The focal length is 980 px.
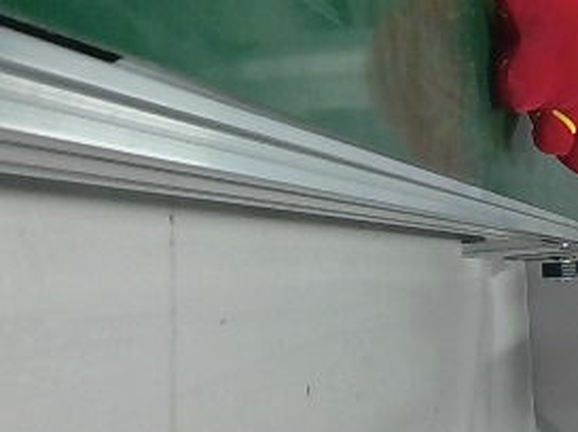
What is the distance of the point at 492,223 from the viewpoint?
57.4cm

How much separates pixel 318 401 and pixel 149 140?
617mm

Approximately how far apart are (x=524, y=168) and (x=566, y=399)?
107.3cm

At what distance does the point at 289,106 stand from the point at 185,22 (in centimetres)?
6.4

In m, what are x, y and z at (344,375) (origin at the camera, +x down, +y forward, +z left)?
(0.140, 0.882, -0.050)

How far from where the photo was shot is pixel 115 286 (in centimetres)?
57.1

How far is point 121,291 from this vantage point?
57.5cm

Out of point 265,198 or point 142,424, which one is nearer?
point 265,198

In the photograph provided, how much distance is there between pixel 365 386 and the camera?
0.93 m

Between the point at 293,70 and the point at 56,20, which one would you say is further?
the point at 293,70

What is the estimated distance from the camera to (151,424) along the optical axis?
600mm

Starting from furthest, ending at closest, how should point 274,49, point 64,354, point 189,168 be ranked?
point 64,354, point 274,49, point 189,168

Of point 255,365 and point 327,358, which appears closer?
point 255,365

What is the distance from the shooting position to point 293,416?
780mm

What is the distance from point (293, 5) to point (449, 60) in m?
0.21

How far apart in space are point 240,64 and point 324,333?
0.59 metres

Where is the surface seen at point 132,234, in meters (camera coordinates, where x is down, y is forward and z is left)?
(0.009, 0.588, 0.089)

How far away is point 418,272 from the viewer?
1098mm

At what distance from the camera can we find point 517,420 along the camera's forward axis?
1.55m

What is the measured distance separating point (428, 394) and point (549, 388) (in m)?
0.64

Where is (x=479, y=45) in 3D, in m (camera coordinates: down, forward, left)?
(-0.101, 0.571, -0.113)

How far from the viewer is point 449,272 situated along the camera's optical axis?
122.2cm

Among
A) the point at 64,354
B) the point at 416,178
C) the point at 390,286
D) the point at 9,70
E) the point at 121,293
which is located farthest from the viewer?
the point at 390,286
